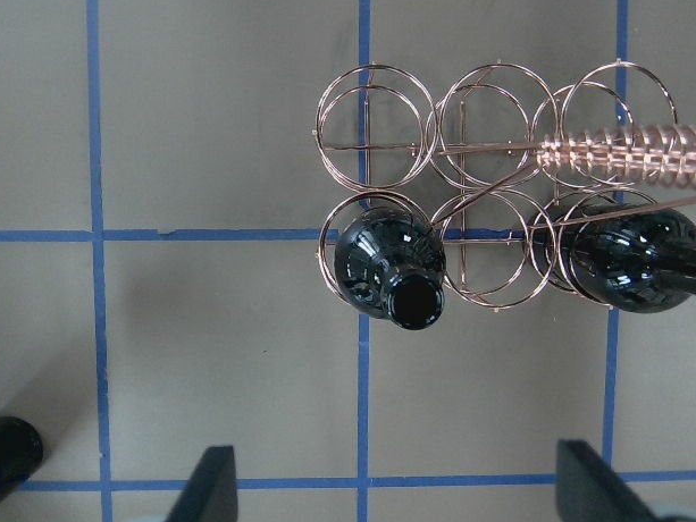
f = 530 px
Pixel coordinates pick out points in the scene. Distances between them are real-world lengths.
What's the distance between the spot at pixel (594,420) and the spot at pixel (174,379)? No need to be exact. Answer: The direct distance between the spot at pixel (594,420) and the spot at pixel (174,379) works out to 41cm.
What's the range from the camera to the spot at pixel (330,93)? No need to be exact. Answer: From where the picture was taken, the spot at pixel (330,93) is about 48cm away.
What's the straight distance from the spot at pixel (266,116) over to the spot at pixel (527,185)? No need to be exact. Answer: The distance of the spot at pixel (266,116) from the spot at pixel (527,185) is about 25cm.
